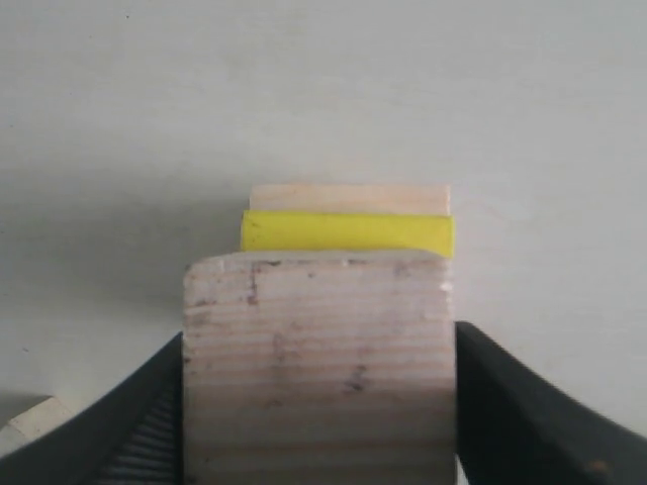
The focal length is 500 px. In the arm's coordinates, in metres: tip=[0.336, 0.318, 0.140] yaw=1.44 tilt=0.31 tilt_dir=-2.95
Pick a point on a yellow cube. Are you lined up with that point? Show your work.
Yellow cube: pixel (346, 230)
Where the gripper would land: (328, 362)
Gap right in the picture ≈ 0.003 m
Gap up in the picture ≈ 0.030 m
Picture right, in the arm's axes = (cos(yaw), sin(yaw)) = (cos(1.44), sin(1.44)) = (0.130, 0.991)
Picture up, in the arm's axes = (-sin(yaw), cos(yaw)) = (-0.991, 0.130)
Move = gap right * picture right + gap up * picture up = 0.003 * (0.130, 0.991) + 0.030 * (-0.991, 0.130) = (-0.029, 0.007) m
Goal = tip + move = (0.336, 0.318) + (-0.029, 0.007) = (0.307, 0.325) m
Length of the move = sqrt((-0.029)^2 + 0.007^2) = 0.030 m
Lined up (within 0.02 m)? 0.030 >= 0.02, so no
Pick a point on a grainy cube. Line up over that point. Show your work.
Grainy cube: pixel (318, 365)
Where the gripper would land: (328, 362)
Gap right in the picture ≈ 0.000 m
Gap up in the picture ≈ 0.008 m
Picture right, in the arm's axes = (cos(yaw), sin(yaw)) = (cos(1.44), sin(1.44)) = (0.130, 0.991)
Picture up, in the arm's axes = (-sin(yaw), cos(yaw)) = (-0.991, 0.130)
Move = gap right * picture right + gap up * picture up = 0.000 * (0.130, 0.991) + 0.008 * (-0.991, 0.130) = (-0.008, 0.001) m
Goal = tip + move = (0.336, 0.318) + (-0.008, 0.001) = (0.328, 0.319) m
Length of the move = sqrt((-0.008)^2 + 0.001^2) = 0.008 m
Lined up before moving (within 0.02 m)? 0.008 < 0.02, so yes
